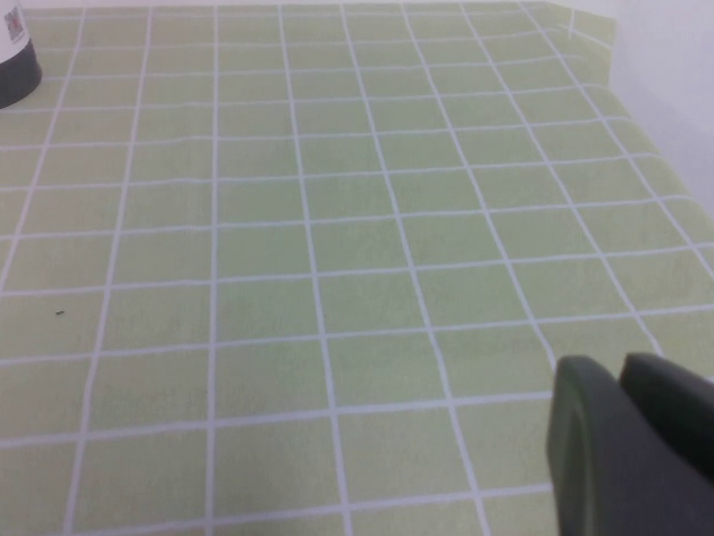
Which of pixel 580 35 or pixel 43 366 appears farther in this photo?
pixel 580 35

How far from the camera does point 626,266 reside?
1.181 ft

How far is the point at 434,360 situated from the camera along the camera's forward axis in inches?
12.13

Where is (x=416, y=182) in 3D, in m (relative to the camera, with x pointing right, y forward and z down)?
(0.035, 0.401, -0.050)

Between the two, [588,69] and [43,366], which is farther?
[588,69]

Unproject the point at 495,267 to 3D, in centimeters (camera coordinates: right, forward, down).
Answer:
(7.1, 35.4, 0.0)

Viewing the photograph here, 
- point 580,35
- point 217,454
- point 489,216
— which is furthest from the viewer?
point 580,35

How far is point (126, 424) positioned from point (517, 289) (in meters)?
0.193

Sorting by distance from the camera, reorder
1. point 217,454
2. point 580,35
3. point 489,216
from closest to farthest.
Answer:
1. point 217,454
2. point 489,216
3. point 580,35

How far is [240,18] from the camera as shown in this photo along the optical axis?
0.524m

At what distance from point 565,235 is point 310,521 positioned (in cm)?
21.1

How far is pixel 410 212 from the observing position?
1.250 ft

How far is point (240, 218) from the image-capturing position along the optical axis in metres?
0.371

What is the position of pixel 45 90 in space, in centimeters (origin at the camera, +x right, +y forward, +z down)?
(-20.3, 44.9, -11.6)

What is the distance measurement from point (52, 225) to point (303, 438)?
18.6 centimetres

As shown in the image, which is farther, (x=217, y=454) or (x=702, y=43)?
(x=702, y=43)

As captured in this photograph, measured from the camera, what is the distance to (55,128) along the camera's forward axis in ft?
1.379

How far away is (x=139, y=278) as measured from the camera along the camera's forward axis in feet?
1.100

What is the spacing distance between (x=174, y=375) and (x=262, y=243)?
3.59 inches

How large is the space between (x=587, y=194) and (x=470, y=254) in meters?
0.093

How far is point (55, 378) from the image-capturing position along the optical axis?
0.291 m

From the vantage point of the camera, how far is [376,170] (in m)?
0.407

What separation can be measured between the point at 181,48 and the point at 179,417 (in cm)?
31.4
